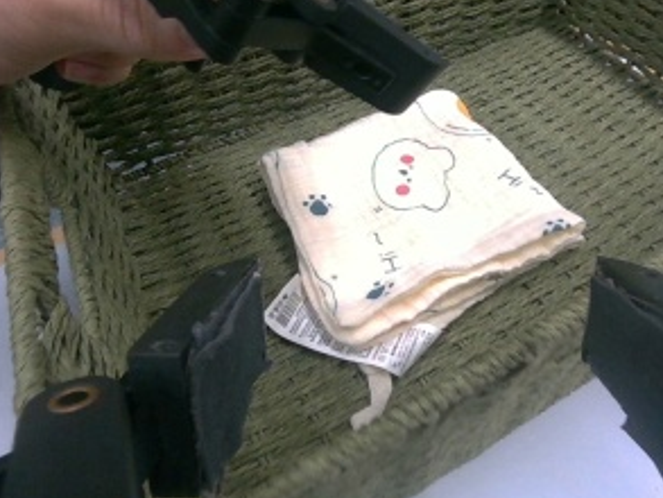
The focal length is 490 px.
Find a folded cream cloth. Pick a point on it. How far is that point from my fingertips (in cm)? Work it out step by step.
Where the fingertips would meet: at (422, 288), depth ~ 11.2 cm
Folded cream cloth: at (419, 232), depth ~ 26.5 cm
Forward = object depth - fingertip depth = 26.5 - 11.2 = 15.3 cm
Right of the fingertips ~ 1.0 cm
Down from the fingertips ~ -2.1 cm
Total distance = sqrt(forward**2 + right**2 + down**2) = sqrt(15.3**2 + 1.0**2 + (-2.1)**2) = 15.5 cm
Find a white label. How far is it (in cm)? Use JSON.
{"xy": [297, 320], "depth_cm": 24.3}
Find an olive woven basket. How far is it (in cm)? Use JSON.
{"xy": [630, 114], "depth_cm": 34.2}
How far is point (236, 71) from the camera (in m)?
0.306
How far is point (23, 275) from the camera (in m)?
0.140
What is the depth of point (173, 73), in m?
0.286
